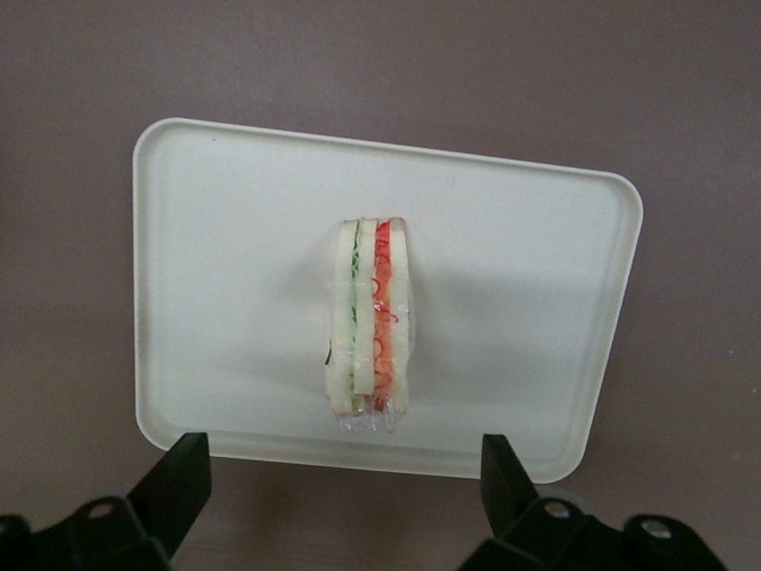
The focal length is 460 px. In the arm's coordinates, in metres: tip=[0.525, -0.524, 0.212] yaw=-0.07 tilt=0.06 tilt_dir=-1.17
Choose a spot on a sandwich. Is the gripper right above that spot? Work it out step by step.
Sandwich: at (371, 322)
Going straight down, the gripper lands at: (357, 325)
Error right in the picture ≈ 0.009 m
Error up in the picture ≈ 0.001 m
Picture right, in the arm's axes = (cos(yaw), sin(yaw)) = (cos(-0.07), sin(-0.07)) = (0.998, -0.070)
Picture up, in the arm's axes = (-sin(yaw), cos(yaw)) = (0.070, 0.998)
Move = error right × picture right + error up × picture up = 0.009 × (0.998, -0.070) + 0.001 × (0.070, 0.998) = (0.009, 0.000) m
Target = tip + move = (0.525, -0.524) + (0.009, 0.000) = (0.534, -0.524) m
Distance to move = √(0.009² + 0.000²) = 0.009 m
Lined up (within 0.02 m)? 0.009 < 0.02, so yes
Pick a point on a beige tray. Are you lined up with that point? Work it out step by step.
Beige tray: at (225, 238)
Going straight down, the gripper lands at: (357, 325)
Error right in the picture ≈ -0.102 m
Error up in the picture ≈ 0.050 m
Picture right, in the arm's axes = (cos(yaw), sin(yaw)) = (cos(-0.07), sin(-0.07)) = (0.998, -0.070)
Picture up, in the arm's axes = (-sin(yaw), cos(yaw)) = (0.070, 0.998)
Move = error right × picture right + error up × picture up = -0.102 × (0.998, -0.070) + 0.050 × (0.070, 0.998) = (-0.098, 0.057) m
Target = tip + move = (0.525, -0.524) + (-0.098, 0.057) = (0.427, -0.467) m
Distance to move = √((-0.098)² + 0.057²) = 0.113 m
Lined up (within 0.02 m)? 0.113 ≥ 0.02, so no
